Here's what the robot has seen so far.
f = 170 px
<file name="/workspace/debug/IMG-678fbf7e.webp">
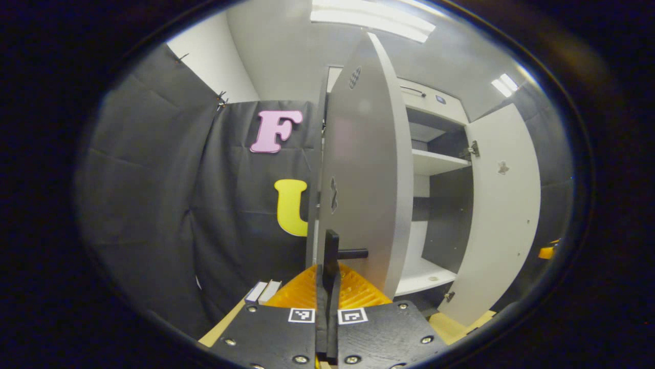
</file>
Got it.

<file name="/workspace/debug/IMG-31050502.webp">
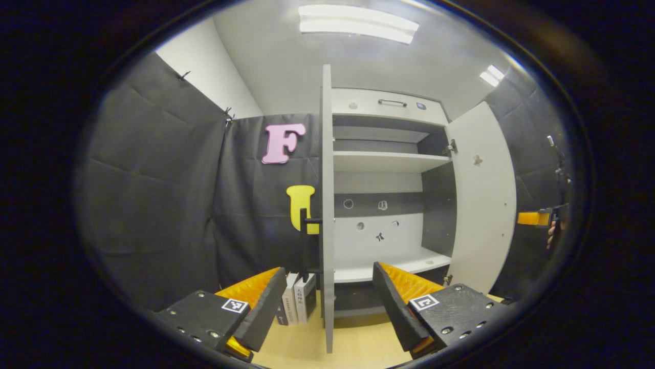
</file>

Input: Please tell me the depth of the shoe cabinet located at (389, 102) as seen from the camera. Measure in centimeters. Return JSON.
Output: {"result_cm": 33.5}
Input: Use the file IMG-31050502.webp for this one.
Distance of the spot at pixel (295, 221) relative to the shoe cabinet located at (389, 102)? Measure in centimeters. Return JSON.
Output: {"result_cm": 67.9}
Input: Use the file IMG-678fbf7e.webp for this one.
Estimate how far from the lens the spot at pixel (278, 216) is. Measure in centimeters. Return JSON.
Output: {"result_cm": 65.9}
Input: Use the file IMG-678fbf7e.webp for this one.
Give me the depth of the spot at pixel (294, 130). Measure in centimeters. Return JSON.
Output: {"result_cm": 72.6}
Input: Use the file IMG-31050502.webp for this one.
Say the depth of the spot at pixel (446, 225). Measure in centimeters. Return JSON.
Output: {"result_cm": 35.6}
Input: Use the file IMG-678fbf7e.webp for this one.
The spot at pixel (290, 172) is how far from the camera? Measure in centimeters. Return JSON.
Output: {"result_cm": 70.4}
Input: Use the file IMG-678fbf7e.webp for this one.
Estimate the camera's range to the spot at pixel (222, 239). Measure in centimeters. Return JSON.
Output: {"result_cm": 62.5}
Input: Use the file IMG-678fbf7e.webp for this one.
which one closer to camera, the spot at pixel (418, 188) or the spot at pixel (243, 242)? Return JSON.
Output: {"result": "spot at pixel (418, 188)"}
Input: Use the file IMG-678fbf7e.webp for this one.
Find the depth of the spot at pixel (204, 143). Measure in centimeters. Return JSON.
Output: {"result_cm": 69.7}
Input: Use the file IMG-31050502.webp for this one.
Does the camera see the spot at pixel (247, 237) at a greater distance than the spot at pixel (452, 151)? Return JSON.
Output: {"result": true}
